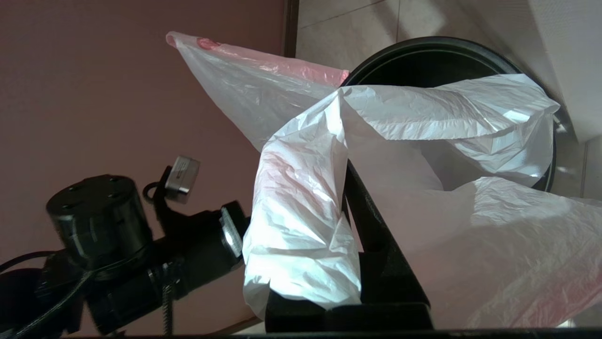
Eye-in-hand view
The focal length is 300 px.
Is the surface at column 38, row 132 in front of the surface at column 115, row 160, as seen from the camera?
Yes

Please tell me whether the surface at column 115, row 59 or the surface at column 539, row 30 is farther from the camera.
The surface at column 115, row 59

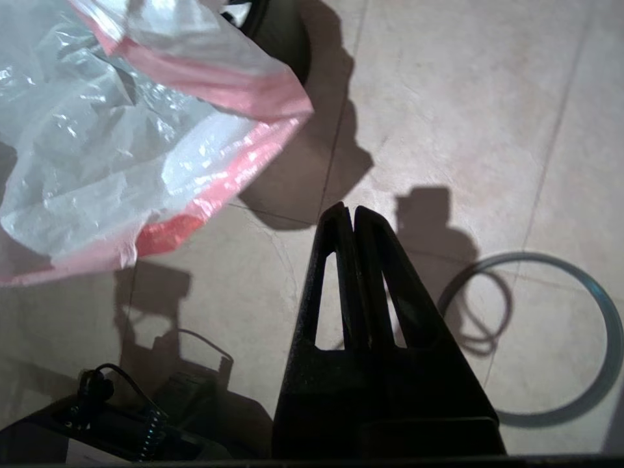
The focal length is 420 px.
Is the surface at column 46, row 429 in front of the surface at column 341, row 40, as seen from the camera?
Yes

